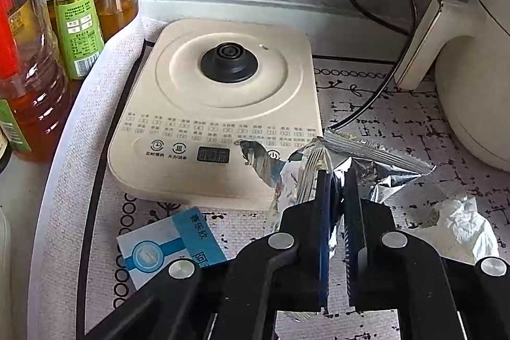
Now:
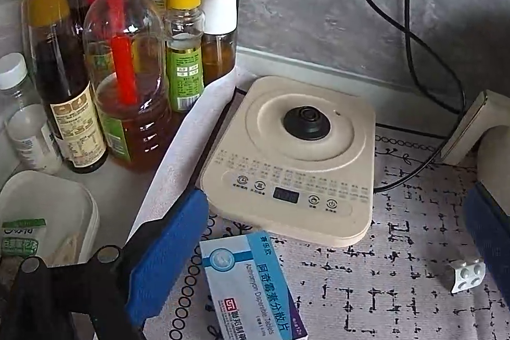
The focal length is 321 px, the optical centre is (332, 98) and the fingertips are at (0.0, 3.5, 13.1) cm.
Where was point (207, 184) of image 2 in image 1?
[115, 158]
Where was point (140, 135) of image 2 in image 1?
[32, 114]
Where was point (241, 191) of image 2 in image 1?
[157, 160]
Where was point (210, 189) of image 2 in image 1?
[119, 164]
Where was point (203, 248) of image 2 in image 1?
[122, 245]
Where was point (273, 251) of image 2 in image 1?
[210, 232]
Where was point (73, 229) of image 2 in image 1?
out of view
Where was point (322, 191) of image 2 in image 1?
[259, 142]
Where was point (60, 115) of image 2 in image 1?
out of view
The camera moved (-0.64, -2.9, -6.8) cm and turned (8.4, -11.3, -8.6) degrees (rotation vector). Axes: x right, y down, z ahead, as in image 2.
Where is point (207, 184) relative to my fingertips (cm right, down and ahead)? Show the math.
In image 1: (115, 158)
Lens distortion: too large to triangulate
Depth: about 28.1 cm
Right of the camera: about -11.9 cm
Down from the camera: about 8.2 cm
Offset = (right, down, depth) - fingertips = (-11.9, 8.2, 28.1) - (0.0, 3.5, 13.1) = (-11.9, 4.7, 15.0) cm
Between the fingers? no
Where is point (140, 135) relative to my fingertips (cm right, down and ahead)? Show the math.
In image 1: (32, 114)
Lens distortion: too large to triangulate
Depth: about 27.3 cm
Right of the camera: about -18.9 cm
Down from the camera: about 3.7 cm
Offset = (right, down, depth) - fingertips = (-18.9, 3.7, 27.3) - (0.0, 3.5, 13.1) = (-18.9, 0.2, 14.2) cm
Between the fingers? no
